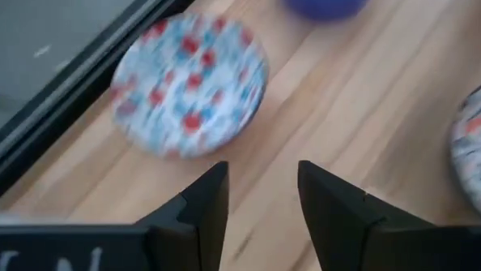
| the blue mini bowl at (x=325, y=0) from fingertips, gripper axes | 0.063 meters to the right, 0.083 meters up and 0.158 meters forward |
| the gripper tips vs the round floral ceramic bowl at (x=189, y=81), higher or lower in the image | lower |
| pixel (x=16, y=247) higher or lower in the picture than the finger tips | lower |
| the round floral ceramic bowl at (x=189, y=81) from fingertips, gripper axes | 0.060 meters to the left, 0.013 meters up and 0.150 meters forward |
